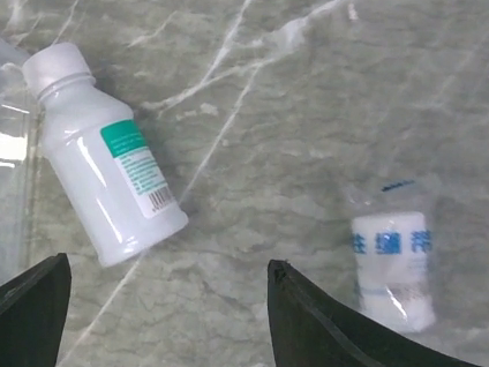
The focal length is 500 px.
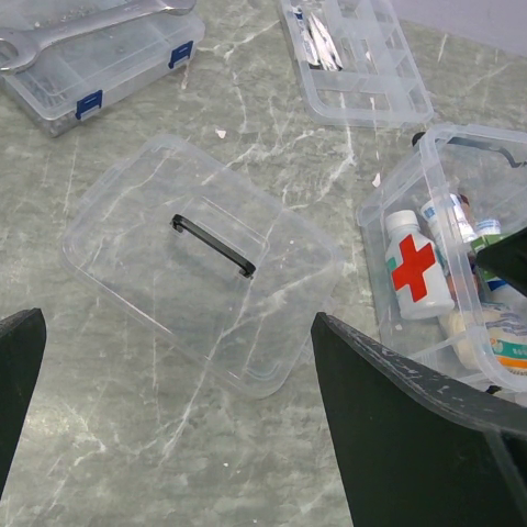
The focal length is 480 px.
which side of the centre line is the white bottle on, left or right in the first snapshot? Left
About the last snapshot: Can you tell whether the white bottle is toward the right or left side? Right
